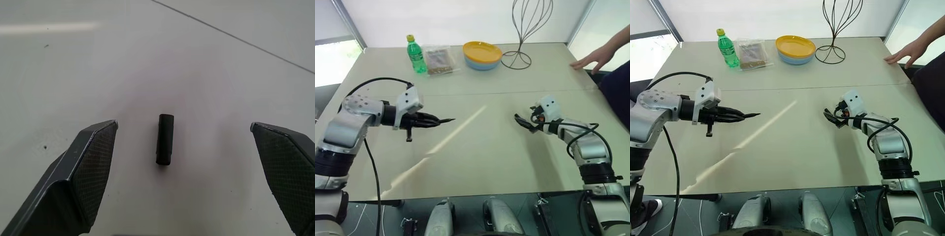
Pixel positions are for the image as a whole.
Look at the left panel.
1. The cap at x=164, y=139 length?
around 3.4 centimeters
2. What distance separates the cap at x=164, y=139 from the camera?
That's 12.5 centimeters.
